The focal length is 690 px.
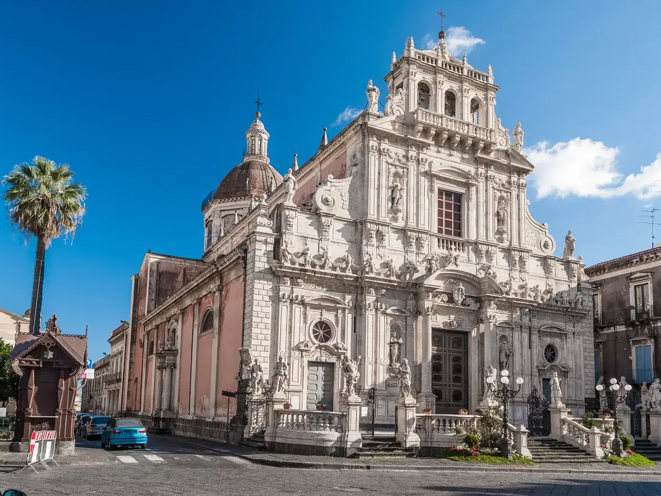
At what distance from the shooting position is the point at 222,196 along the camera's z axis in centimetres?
5065

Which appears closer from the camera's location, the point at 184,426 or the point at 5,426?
the point at 5,426

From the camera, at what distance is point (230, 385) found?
27937 millimetres

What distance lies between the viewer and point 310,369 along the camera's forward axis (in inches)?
1050

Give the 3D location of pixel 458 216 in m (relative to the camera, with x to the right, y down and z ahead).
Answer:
(5.85, -1.45, 31.55)

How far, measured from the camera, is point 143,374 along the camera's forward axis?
4517cm

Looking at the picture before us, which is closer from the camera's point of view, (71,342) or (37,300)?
(71,342)

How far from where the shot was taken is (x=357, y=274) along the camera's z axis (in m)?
28.0

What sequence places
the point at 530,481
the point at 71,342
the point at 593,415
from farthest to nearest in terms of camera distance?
the point at 593,415 > the point at 71,342 > the point at 530,481

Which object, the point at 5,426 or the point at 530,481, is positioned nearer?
the point at 530,481

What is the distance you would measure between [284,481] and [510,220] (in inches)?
795

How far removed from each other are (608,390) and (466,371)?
30.8 feet

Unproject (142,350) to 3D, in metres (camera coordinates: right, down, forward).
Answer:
(-12.82, 7.02, 47.49)

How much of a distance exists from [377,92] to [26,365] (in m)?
17.6

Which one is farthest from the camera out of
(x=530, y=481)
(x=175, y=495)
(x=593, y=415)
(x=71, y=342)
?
(x=593, y=415)

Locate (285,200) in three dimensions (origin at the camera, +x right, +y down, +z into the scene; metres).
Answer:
(-1.78, -1.87, 27.55)

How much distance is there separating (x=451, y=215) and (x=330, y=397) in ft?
33.3

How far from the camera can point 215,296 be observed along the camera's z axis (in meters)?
31.3

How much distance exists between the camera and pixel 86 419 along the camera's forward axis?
3793 cm

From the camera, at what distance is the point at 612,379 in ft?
87.7

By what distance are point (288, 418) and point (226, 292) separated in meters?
9.01

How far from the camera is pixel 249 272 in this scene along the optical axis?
87.5ft

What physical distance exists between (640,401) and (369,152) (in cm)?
1868
